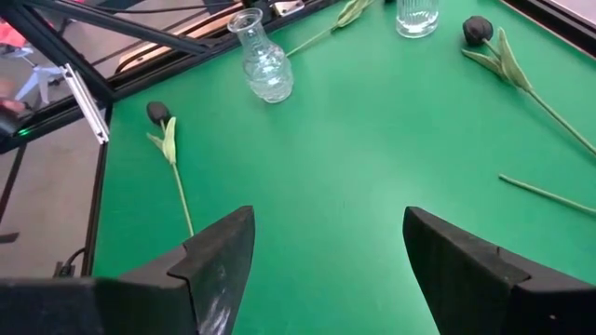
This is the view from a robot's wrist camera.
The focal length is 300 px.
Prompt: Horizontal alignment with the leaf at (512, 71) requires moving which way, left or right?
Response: right

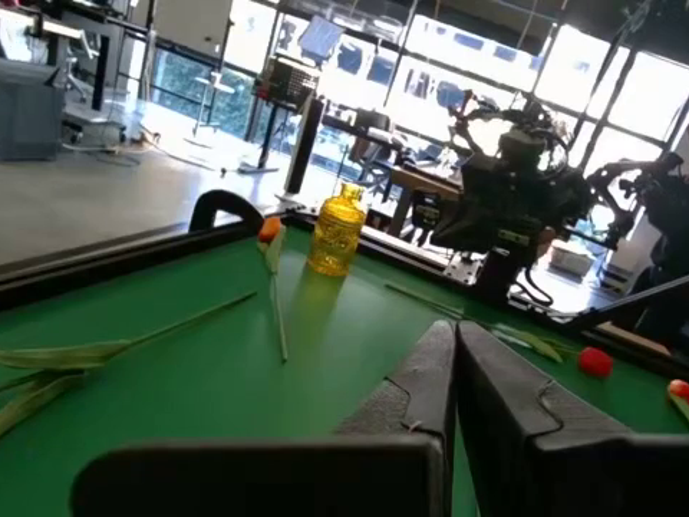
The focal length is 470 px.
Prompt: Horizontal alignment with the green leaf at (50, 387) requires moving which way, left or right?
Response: left

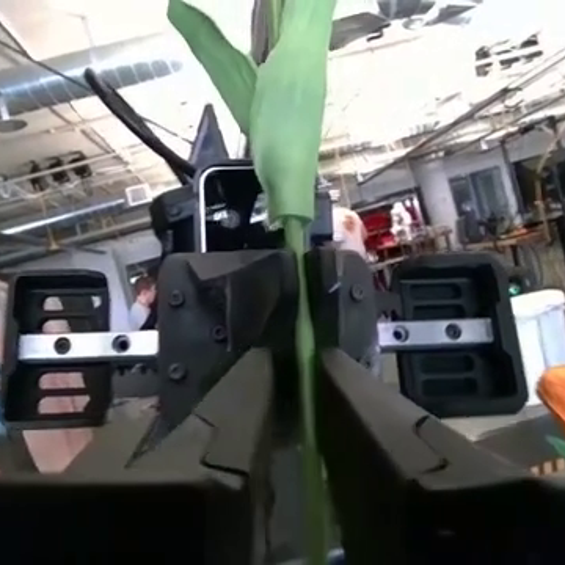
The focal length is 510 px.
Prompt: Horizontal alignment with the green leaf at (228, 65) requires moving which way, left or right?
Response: left

